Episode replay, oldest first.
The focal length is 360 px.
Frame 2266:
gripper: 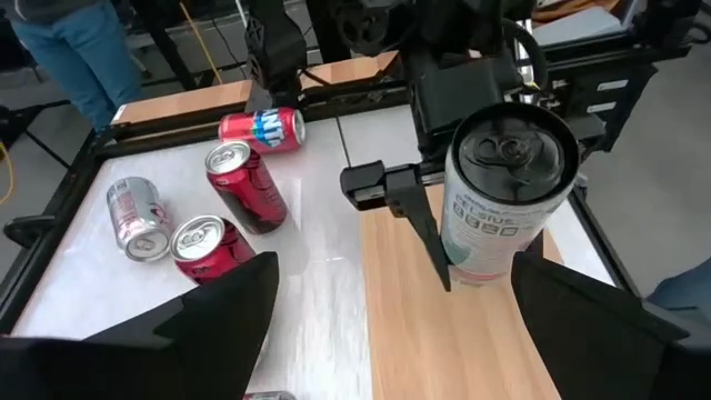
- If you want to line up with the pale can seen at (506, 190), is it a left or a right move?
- right
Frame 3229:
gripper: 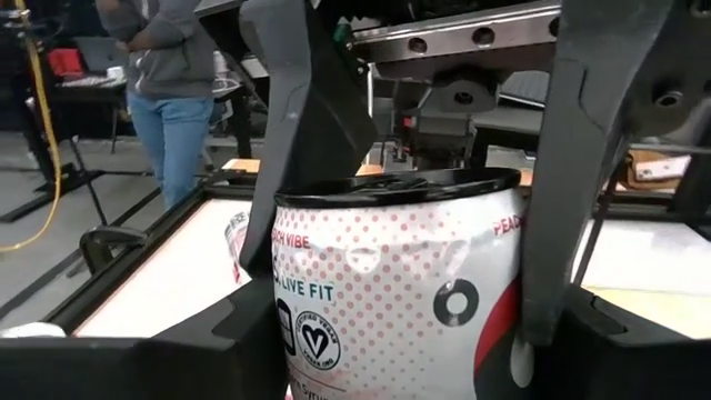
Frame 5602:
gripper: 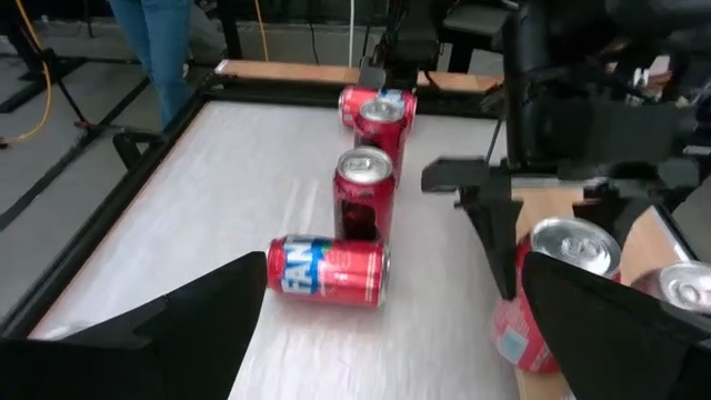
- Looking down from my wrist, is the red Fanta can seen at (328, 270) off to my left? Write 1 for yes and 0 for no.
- 1
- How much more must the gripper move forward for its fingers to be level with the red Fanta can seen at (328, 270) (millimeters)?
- around 205 millimeters
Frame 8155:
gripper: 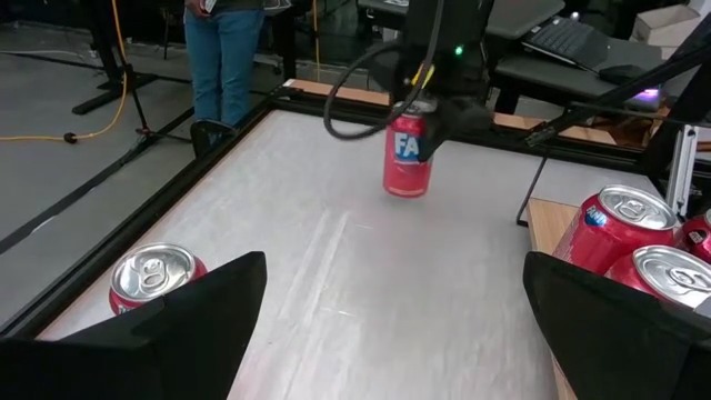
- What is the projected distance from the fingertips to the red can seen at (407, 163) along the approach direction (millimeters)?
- around 354 millimeters
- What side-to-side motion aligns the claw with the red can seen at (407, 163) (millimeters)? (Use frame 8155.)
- right 50 millimeters
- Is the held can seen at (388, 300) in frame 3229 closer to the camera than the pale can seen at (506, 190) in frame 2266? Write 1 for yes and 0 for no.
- 1
